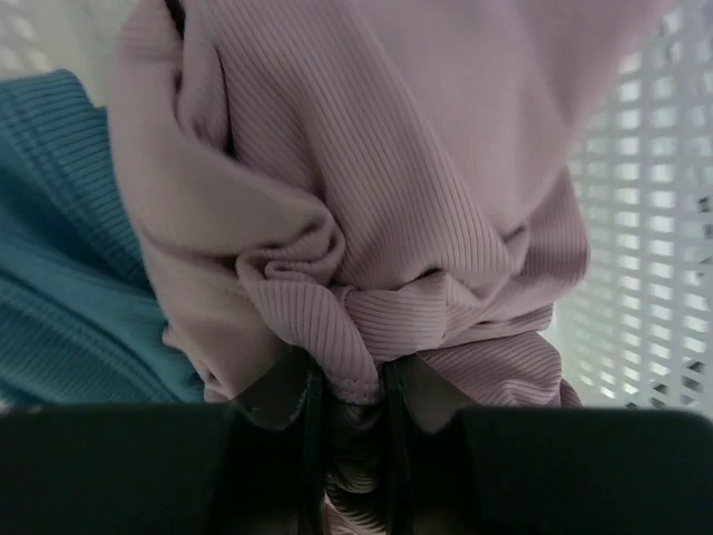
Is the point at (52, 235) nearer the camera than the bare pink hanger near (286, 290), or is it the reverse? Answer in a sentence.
I don't see any bare pink hanger in this image.
How much is the distance from the point at (202, 17) to the pink ribbed garment near (423, 167)? Answer in a sentence.
The point at (202, 17) and the pink ribbed garment near (423, 167) sit about 9.8 centimetres from each other.
Distance of the teal garment near (56, 279) relative to the point at (116, 350)? Answer in a sentence.
The 3D distance between the point at (116, 350) and the teal garment near (56, 279) comes to 4.4 centimetres.
